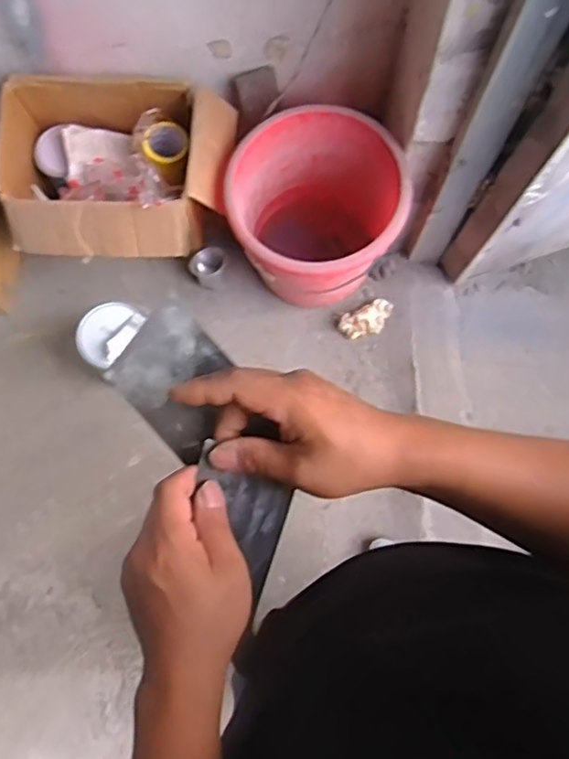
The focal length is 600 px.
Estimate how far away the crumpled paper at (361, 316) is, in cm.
146.7
